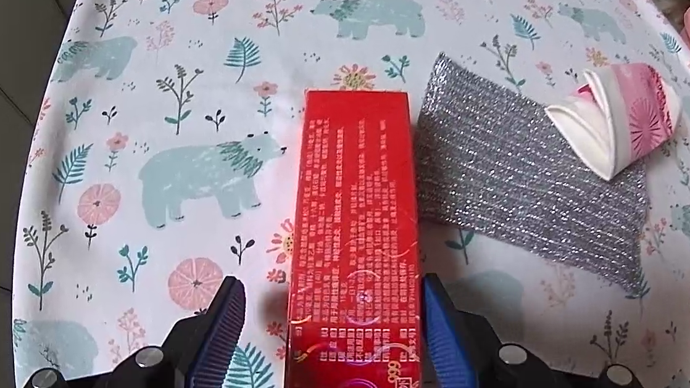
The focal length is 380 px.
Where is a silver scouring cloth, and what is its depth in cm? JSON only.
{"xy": [528, 175], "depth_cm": 15.1}
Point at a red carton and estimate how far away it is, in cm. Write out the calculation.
Pixel: (354, 262)
Edges: (289, 281), (421, 287)
Span in the image = sqrt((421 - 289)^2 + (287 - 281)^2) = 132 px
True span ≈ 3.9 cm
Distance = focal length * true span / span in the image = 380 * 3.9 / 132 = 11.2 cm
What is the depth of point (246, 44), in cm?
19.1
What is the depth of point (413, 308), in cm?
10.6
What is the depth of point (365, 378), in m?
0.096
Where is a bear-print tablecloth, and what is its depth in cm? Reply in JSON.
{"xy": [189, 152], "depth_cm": 16.1}
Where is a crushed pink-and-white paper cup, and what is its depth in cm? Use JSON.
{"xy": [620, 120], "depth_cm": 13.4}
